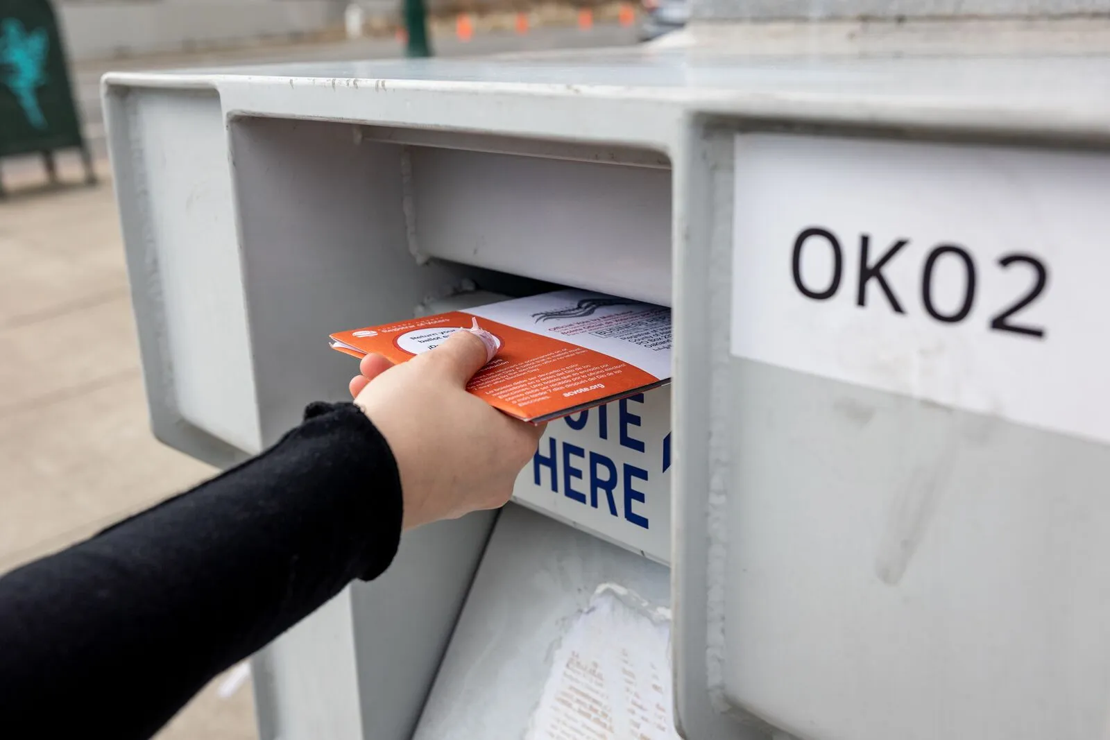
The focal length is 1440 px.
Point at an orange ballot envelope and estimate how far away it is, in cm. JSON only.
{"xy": [544, 349], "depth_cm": 77.3}
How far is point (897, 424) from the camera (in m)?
0.585
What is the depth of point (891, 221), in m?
0.569
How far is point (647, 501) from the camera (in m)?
0.810
